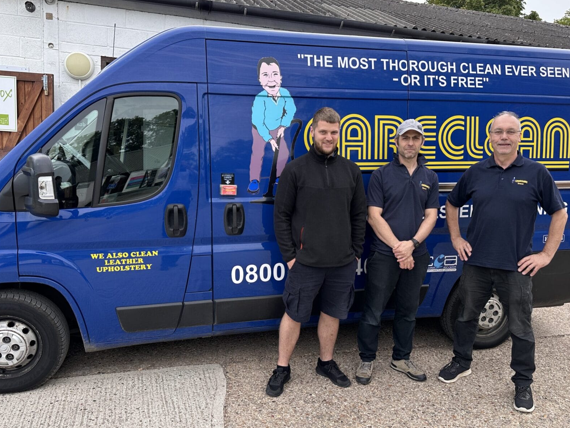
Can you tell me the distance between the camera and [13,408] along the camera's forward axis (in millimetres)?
2954

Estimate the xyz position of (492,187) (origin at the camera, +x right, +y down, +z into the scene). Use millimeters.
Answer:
(1338, -170, 3056)

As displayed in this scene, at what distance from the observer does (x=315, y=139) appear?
2.99 metres

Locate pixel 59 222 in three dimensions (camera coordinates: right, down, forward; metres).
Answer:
(-1.40, 0.05, 3.00)

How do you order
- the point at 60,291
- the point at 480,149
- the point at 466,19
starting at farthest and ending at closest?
1. the point at 466,19
2. the point at 480,149
3. the point at 60,291

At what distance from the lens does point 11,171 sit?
2.97 meters

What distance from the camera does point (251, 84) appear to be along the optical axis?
3.24 meters

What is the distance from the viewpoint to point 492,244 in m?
3.07

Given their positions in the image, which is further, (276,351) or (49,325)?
(276,351)

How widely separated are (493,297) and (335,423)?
183 centimetres

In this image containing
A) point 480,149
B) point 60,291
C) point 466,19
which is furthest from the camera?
point 466,19

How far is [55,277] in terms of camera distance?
9.99 ft

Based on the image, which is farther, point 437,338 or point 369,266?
point 437,338

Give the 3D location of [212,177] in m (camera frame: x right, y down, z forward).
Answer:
(-0.48, -0.25, 3.21)

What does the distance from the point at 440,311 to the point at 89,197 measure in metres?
2.75

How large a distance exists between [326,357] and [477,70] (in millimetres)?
2438

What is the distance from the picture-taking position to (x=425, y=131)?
357 cm

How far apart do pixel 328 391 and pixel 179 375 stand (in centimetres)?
107

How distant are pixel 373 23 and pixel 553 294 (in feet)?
16.1

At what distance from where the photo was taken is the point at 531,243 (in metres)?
3.08

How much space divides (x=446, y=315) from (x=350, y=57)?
217 centimetres

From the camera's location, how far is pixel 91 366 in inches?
139

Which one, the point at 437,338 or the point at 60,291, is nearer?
the point at 60,291
